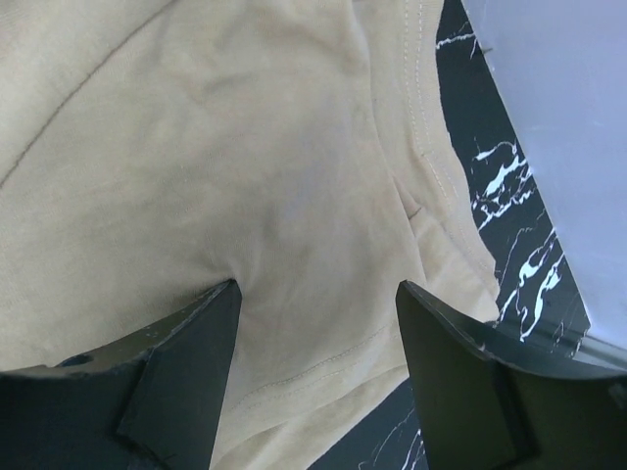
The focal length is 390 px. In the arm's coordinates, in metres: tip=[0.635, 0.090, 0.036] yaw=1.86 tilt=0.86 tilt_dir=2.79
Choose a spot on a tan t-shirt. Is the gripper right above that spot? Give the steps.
Tan t-shirt: at (192, 144)
Going straight down, the gripper lands at: (300, 283)
Gap right in the picture ≈ -0.040 m
Gap up in the picture ≈ 0.055 m
Picture right, in the arm's axes = (cos(yaw), sin(yaw)) = (cos(1.86), sin(1.86)) = (-0.285, 0.958)
Picture up, in the arm's axes = (-sin(yaw), cos(yaw)) = (-0.958, -0.285)
Move = gap right × picture right + gap up × picture up = -0.040 × (-0.285, 0.958) + 0.055 × (-0.958, -0.285) = (-0.041, -0.054) m
Target = tip + move = (0.635, 0.090) + (-0.041, -0.054) = (0.594, 0.036) m
Length of the move = √((-0.041)² + (-0.054)²) = 0.068 m
Lined up (within 0.02 m)? 0.068 ≥ 0.02, so no
